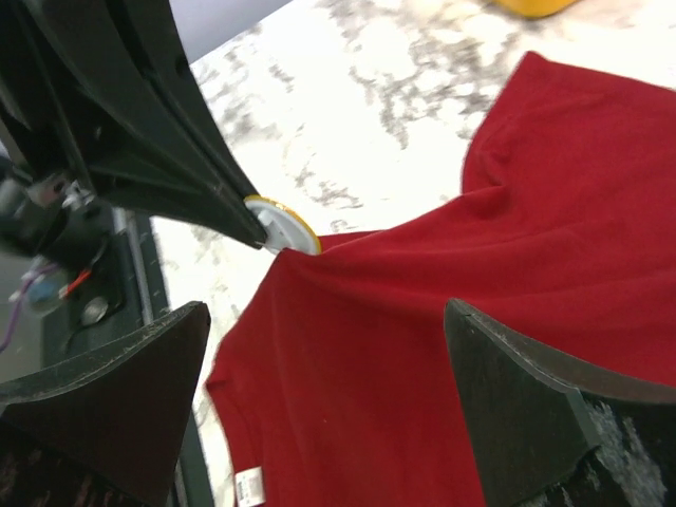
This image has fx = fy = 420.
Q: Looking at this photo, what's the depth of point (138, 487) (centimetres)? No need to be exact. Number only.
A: 10
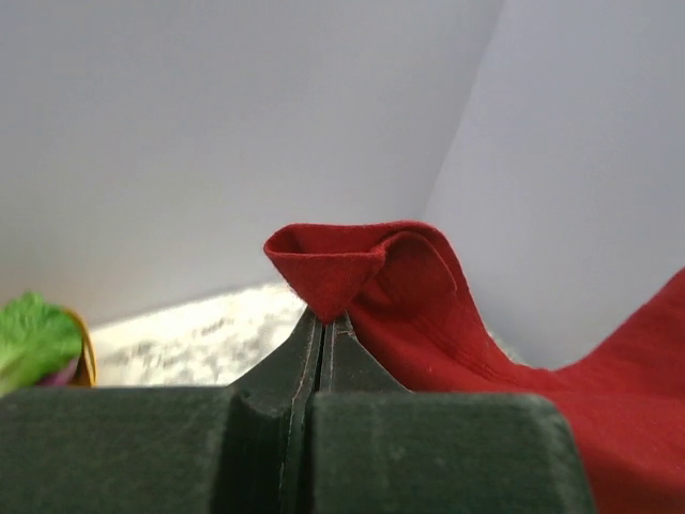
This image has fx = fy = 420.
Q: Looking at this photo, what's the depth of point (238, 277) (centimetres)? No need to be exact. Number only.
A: 90
